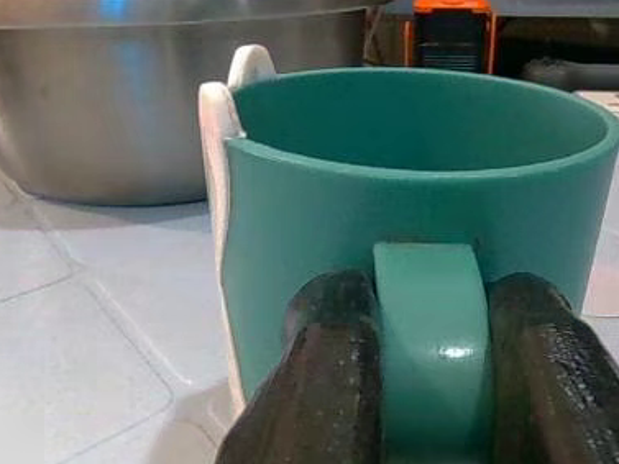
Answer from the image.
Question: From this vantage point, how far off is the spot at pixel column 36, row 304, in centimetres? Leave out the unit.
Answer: 24.4

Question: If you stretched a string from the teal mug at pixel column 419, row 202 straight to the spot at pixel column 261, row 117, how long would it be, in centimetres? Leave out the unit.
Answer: 8.3

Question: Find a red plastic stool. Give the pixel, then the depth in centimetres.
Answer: no red plastic stool visible

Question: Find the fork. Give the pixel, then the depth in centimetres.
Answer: not visible

